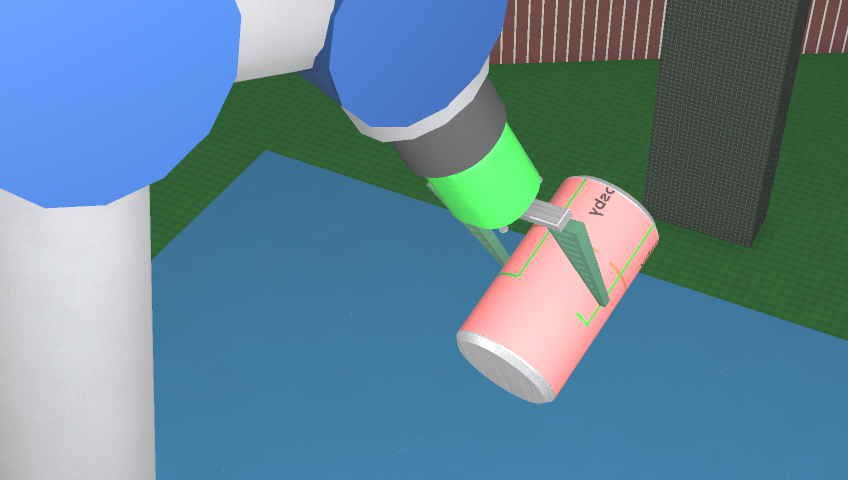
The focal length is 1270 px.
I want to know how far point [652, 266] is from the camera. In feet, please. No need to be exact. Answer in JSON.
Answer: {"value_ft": 8}
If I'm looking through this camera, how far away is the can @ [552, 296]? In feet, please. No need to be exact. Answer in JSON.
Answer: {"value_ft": 2}
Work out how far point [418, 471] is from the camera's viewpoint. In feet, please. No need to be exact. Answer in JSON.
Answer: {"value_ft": 4}
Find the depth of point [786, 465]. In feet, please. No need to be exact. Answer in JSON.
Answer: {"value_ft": 4}
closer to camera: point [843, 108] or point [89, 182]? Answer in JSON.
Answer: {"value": "point [89, 182]"}
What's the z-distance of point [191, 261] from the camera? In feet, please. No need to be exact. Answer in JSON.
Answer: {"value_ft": 4}
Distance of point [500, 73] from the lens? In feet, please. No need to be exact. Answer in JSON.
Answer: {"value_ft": 10}
